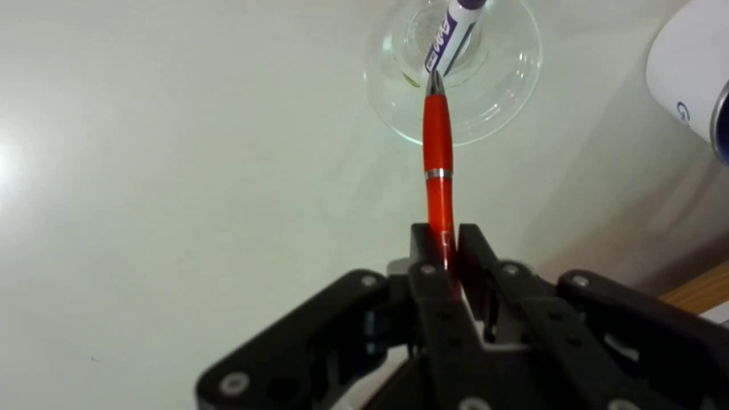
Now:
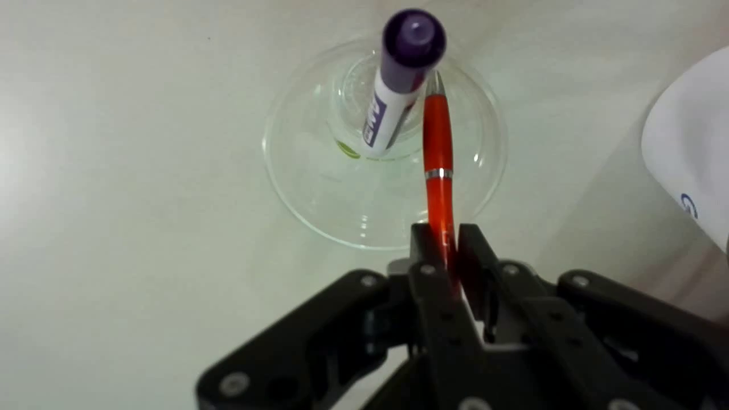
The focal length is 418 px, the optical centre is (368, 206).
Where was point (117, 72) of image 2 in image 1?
[233, 24]
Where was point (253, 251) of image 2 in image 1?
[324, 180]
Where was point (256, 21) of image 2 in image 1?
out of view
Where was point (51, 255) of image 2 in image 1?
[158, 187]
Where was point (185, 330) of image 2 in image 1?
[259, 258]
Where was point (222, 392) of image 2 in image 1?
on the gripper
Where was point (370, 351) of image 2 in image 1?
on the gripper
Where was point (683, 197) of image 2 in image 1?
[679, 105]
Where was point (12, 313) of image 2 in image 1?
[117, 243]
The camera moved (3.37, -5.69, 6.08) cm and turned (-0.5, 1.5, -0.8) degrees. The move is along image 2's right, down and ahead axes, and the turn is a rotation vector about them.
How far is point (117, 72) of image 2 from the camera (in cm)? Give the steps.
In image 1: (233, 24)
Lens distortion: small
Without the rotation = (233, 24) rotated by (0.5, -1.5, 0.8) degrees = (223, 16)
Parallax in x = 223 - 117 = 106 px
Pixels from centre = 223 - 368 = -145 px
Depth = (focal length * move right - pixels from centre * move ahead) / parallax = (418 * 3.37 - (-145) * 6.08) / 106 = (1408.66 - (-881.6)) / 106 = 2290.26 / 106 = 21.6 cm
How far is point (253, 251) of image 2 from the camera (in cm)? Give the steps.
In image 1: (324, 180)
Lens distortion: small
Without the rotation = (324, 180) rotated by (0.5, -1.5, 0.8) degrees = (313, 176)
Parallax in y = 176 - 251 = -75 px
Pixels from centre = 176 - 206 = -30 px
Depth = (focal length * move down - pixels from centre * move ahead) / parallax = (418 * (-5.69) - (-30) * 6.08) / (-75) = (-2378.42 - (-182.4)) / (-75) = -2196.02 / (-75) = 29.3 cm
